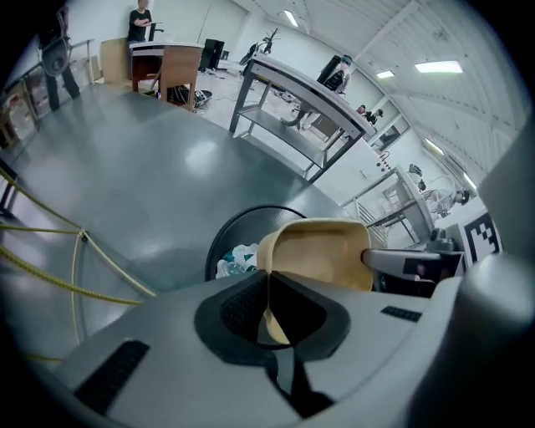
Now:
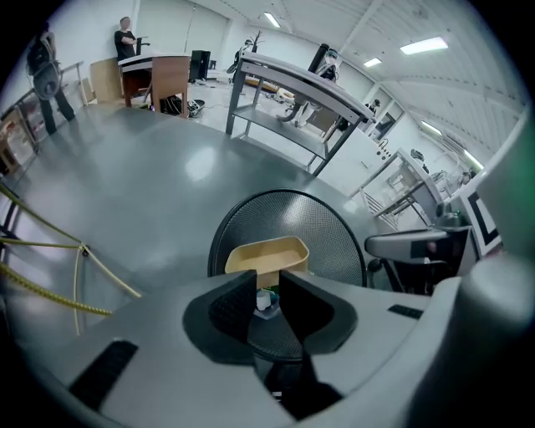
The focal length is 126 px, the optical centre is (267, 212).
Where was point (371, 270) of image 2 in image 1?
hidden
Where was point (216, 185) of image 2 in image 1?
[215, 184]
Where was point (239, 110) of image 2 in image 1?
[244, 110]
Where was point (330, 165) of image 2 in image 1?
[328, 172]
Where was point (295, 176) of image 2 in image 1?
[291, 182]
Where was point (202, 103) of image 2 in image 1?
[209, 94]
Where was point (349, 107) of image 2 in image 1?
[351, 122]
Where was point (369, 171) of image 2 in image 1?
[366, 181]
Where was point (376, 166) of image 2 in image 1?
[374, 178]
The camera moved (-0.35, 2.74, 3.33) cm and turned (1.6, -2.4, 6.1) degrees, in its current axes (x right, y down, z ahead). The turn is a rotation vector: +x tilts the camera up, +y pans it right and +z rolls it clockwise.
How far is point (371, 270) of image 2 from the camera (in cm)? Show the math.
In image 1: hidden, so can't triangulate
Depth by eye ≈ 52.5 cm
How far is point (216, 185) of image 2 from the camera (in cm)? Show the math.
In image 1: (215, 184)
Lens distortion: small
With the camera's turn undone = (215, 184) rotated by (-1.6, 2.4, -6.1) degrees = (219, 193)
Shift in y = 193 − 185 = 8 px, too small to triangulate
Depth by eye ≈ 48.5 cm
